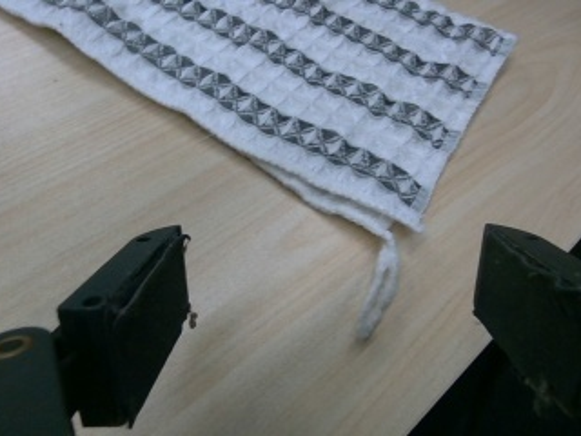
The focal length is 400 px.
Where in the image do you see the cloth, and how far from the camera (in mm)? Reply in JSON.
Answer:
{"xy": [280, 82], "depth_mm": 172}

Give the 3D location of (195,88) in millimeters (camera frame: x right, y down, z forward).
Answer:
(-40, -55, 167)

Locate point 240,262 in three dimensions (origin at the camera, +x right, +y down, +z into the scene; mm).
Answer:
(-17, 15, 132)

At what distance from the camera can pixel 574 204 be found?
15.5 centimetres

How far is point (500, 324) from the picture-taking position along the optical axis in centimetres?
8.2

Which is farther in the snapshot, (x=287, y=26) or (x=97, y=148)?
(x=287, y=26)

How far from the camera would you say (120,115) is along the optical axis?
159 millimetres

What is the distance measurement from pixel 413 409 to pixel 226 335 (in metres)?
0.059

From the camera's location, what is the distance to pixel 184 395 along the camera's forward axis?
111 millimetres

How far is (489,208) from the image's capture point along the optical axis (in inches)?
5.94

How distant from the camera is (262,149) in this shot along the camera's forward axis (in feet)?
0.502

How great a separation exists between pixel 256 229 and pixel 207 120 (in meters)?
0.052

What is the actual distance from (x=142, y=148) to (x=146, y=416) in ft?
0.308

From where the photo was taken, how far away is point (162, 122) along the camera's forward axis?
15.9cm

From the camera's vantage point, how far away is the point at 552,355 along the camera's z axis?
6.7 cm

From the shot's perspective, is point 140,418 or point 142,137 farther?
point 142,137

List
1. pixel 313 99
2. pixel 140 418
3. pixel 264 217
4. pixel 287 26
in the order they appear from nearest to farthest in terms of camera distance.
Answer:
pixel 140 418
pixel 264 217
pixel 313 99
pixel 287 26

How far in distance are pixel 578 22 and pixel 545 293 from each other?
22.5cm
